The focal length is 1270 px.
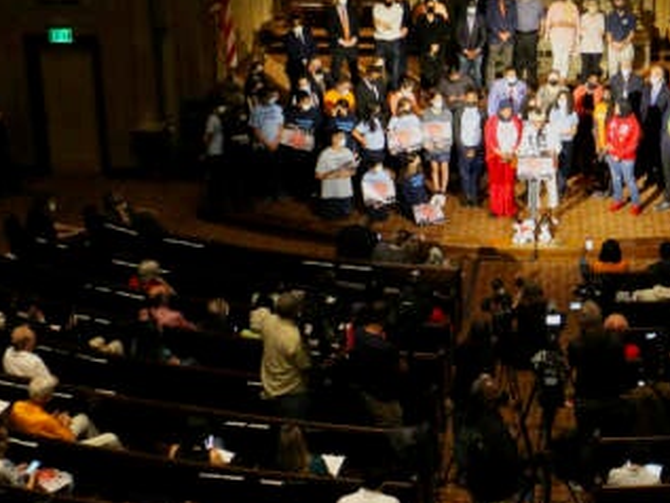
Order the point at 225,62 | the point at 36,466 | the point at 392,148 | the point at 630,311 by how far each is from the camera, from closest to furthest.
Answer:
the point at 36,466 → the point at 630,311 → the point at 392,148 → the point at 225,62

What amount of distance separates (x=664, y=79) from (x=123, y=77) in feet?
24.6

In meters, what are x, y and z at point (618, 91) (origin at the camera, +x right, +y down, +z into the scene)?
(3.63, -2.06, 16.09)

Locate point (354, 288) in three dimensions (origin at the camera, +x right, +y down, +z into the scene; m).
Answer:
(0.18, 0.34, 11.82)

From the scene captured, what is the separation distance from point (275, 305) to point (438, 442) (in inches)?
65.8

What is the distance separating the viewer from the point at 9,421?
9451mm

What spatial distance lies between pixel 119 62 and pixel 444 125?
17.0 ft

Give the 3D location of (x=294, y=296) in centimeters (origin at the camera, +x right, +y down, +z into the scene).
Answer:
(-29, 35, 980)

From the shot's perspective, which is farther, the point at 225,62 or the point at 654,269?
the point at 225,62

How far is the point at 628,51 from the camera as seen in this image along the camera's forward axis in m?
16.7

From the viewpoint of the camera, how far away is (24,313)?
11516mm

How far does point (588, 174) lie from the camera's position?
17.1 m

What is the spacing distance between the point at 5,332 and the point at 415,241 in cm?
396

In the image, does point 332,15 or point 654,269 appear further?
point 332,15

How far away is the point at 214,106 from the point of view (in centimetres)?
1717

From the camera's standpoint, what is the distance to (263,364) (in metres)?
9.95

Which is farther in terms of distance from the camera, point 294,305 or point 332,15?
point 332,15

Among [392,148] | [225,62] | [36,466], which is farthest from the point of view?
[225,62]

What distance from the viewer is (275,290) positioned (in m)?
11.9

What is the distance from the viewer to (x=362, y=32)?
2287cm

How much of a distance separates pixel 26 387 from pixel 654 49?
46.7ft

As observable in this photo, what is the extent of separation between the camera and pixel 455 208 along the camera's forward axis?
16468 mm

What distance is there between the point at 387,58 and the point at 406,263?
22.9 feet
